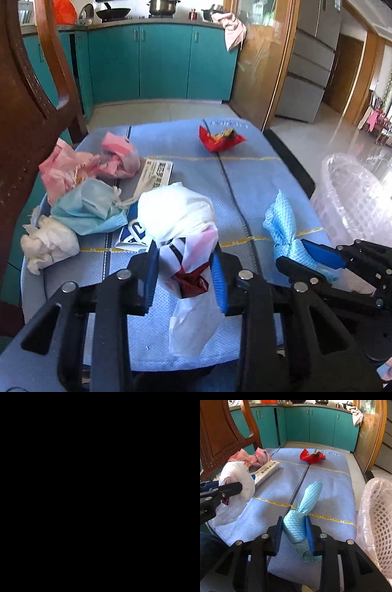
What's the camera's distance to the white plastic bag at pixel (182, 217)?
4.0 inches.
How far off is the spot at (207, 208) from whoever took this picture?
4.1 inches.
Between the white plastic bag at pixel (182, 217) and the spot at (105, 292), how far is it?
2.2 inches.
Let me know the depth of the spot at (58, 83).
8.7 inches.
